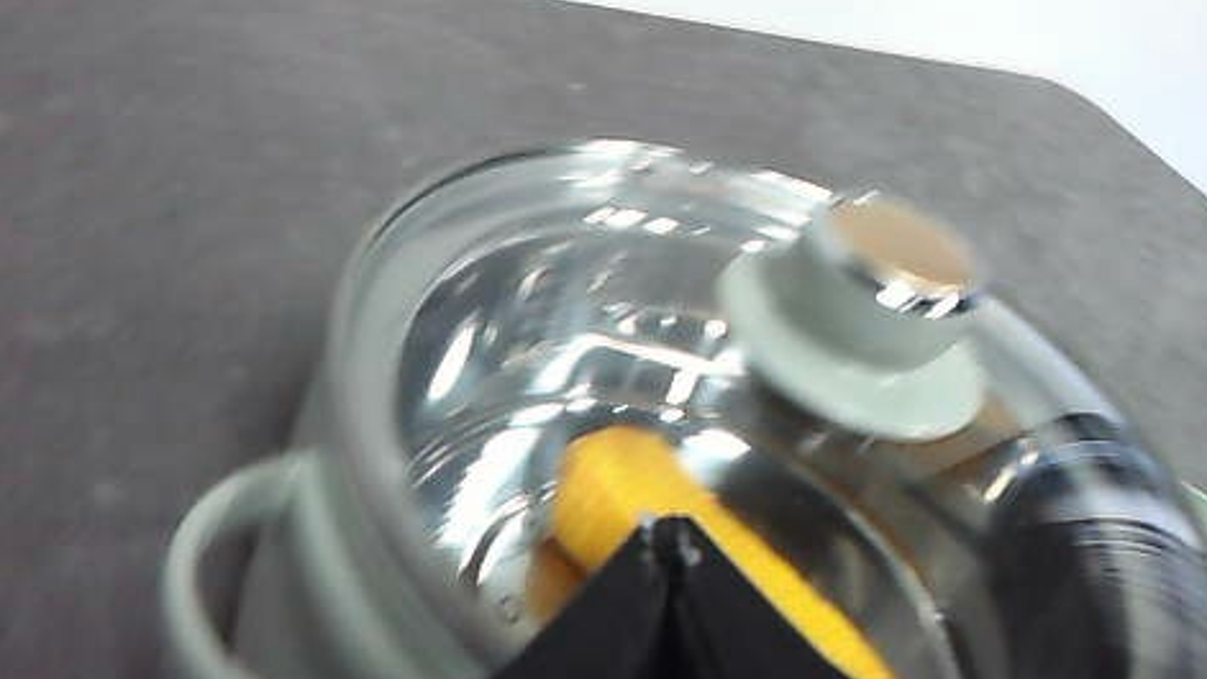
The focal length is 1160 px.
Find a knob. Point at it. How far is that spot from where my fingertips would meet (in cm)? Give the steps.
Where the fingertips would meet: pixel (666, 556), depth ≈ 13.3 cm
Knob: pixel (867, 308), depth ≈ 25.9 cm
Ahead = object depth - fingertip depth = 25.9 - 13.3 = 12.6 cm
Right of the fingertips ≈ 4.5 cm
Down from the fingertips ≈ -3.0 cm
Straight-line distance = √(ahead² + right² + down²) = √(12.6² + 4.5² + (-3.0)²) = 13.7 cm
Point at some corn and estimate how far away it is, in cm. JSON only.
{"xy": [624, 488], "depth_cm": 33.8}
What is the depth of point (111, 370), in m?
0.418
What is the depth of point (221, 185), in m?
0.524
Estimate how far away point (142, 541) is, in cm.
36.8
